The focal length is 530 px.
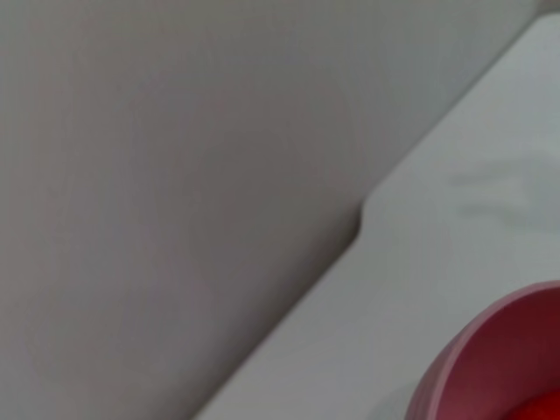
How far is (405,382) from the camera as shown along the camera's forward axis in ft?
1.14

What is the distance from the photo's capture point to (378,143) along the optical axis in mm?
488

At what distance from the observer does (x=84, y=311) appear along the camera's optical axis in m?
0.32

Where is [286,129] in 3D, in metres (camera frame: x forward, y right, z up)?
(0.389, 0.009, 0.061)

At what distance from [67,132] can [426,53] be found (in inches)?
13.60

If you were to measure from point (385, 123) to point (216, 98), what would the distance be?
207 millimetres

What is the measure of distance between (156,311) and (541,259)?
0.28 meters

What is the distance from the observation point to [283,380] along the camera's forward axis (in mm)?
372

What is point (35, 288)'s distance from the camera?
0.29 meters

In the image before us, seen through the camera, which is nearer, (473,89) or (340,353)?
(340,353)

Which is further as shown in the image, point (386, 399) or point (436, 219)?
point (436, 219)

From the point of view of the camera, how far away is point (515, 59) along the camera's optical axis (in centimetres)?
57.6

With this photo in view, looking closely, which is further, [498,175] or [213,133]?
[498,175]

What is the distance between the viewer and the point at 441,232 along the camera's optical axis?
1.411ft

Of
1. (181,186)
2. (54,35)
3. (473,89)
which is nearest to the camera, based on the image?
(54,35)

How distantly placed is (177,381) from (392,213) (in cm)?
22.3

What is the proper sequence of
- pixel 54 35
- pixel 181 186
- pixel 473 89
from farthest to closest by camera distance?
pixel 473 89 → pixel 181 186 → pixel 54 35

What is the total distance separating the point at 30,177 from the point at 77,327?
0.325 feet

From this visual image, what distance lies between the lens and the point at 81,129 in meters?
0.27

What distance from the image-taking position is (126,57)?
27.8 cm

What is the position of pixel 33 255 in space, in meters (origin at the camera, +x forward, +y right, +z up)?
(0.279, -0.125, -0.023)

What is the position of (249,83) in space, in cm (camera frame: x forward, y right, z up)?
(34.6, -1.6, 8.4)

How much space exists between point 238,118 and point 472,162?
0.786 ft
